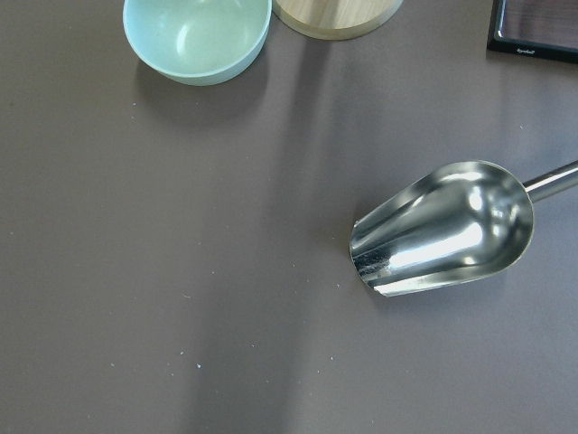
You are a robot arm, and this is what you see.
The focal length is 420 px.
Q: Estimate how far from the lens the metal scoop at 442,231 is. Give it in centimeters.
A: ~35 cm
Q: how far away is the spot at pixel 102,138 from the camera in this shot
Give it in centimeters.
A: ~42 cm
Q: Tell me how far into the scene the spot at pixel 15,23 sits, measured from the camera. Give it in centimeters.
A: ~45 cm
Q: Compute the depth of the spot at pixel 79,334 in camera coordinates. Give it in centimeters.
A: ~38 cm
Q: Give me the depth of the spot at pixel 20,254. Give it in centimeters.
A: ~40 cm
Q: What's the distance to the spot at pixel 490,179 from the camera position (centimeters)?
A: ~35 cm
